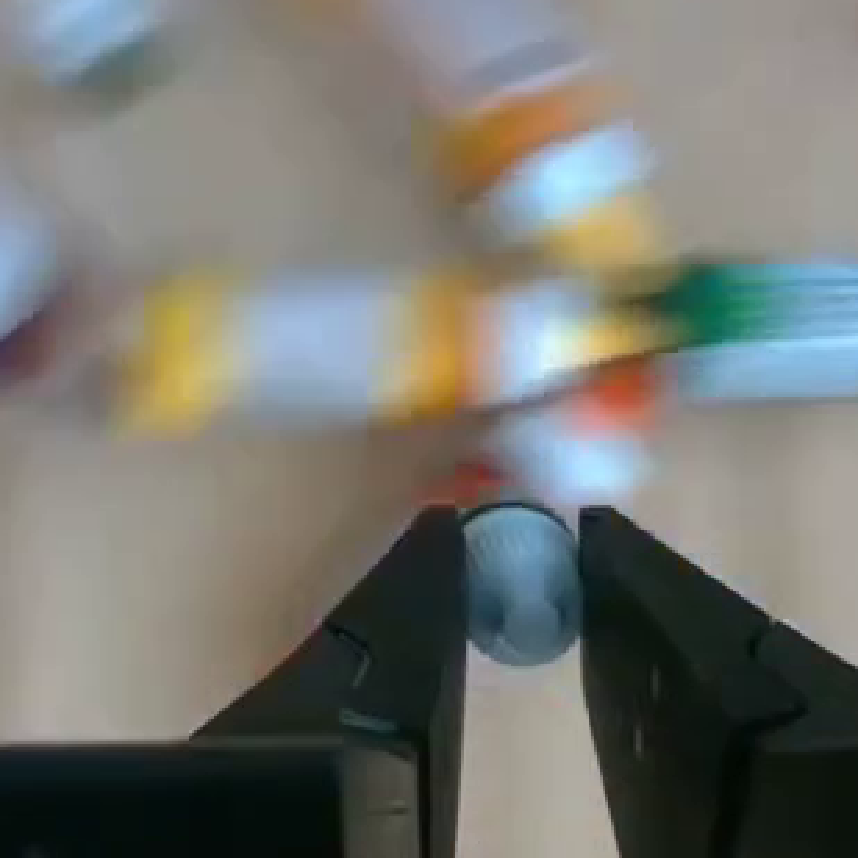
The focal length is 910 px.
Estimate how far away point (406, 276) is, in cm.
22.9
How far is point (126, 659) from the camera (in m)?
0.214
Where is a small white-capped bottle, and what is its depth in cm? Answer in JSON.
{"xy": [520, 584], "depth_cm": 9.7}
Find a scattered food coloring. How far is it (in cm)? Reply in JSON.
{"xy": [404, 348], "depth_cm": 19.4}
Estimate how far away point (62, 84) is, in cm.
22.3
